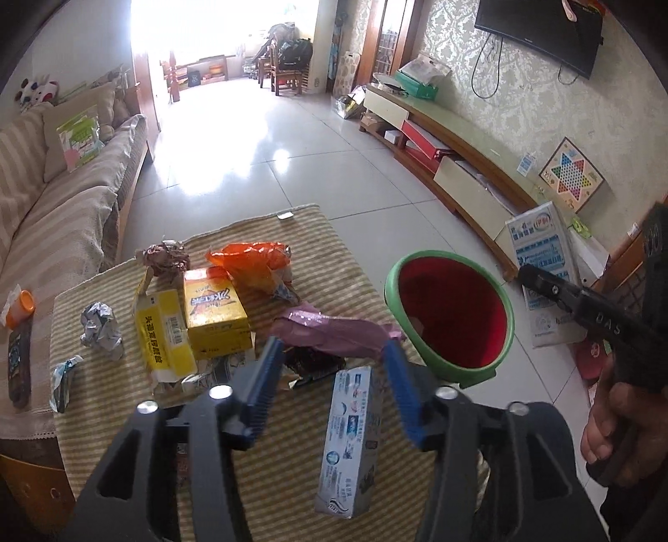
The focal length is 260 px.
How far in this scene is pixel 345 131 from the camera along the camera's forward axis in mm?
1696

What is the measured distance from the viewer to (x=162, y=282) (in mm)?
289

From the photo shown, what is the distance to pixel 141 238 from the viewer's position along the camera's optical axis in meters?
0.90

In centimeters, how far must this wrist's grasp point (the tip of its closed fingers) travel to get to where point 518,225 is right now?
17.5

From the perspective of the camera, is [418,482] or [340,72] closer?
[418,482]

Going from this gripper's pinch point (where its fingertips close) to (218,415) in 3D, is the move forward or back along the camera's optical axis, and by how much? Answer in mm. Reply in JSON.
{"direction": "back", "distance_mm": 67}

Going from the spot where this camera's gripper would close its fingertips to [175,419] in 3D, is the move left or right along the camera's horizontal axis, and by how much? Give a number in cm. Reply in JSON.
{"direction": "left", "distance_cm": 5.1}

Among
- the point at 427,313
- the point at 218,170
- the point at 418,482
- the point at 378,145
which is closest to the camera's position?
the point at 418,482

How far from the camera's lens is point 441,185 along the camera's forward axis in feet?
3.96

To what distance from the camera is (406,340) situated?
313mm

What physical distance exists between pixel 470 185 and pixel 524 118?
23.57 inches

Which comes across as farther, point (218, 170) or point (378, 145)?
point (378, 145)

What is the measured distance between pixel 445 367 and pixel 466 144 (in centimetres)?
110.1

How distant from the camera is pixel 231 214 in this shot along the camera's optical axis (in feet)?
3.42

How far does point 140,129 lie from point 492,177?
5.955ft

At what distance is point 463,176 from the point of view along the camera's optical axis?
1057 mm

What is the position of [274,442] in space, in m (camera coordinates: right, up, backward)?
(-0.063, -0.167, -0.223)

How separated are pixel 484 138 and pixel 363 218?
2.815ft

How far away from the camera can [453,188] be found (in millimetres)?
1142

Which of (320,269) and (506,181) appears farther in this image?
(506,181)

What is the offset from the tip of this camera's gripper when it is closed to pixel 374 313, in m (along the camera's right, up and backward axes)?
(0.052, -0.007, -0.195)

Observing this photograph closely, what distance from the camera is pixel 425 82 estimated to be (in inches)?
49.05

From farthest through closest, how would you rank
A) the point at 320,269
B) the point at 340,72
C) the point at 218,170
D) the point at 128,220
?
the point at 340,72
the point at 218,170
the point at 128,220
the point at 320,269

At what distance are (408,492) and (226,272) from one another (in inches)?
13.07

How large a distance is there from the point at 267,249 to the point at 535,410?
29.3 cm

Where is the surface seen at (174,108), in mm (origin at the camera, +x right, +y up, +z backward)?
(-1835, 1981, -2002)

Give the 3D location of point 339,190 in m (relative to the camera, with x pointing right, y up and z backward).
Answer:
(0.025, 0.447, -1.219)
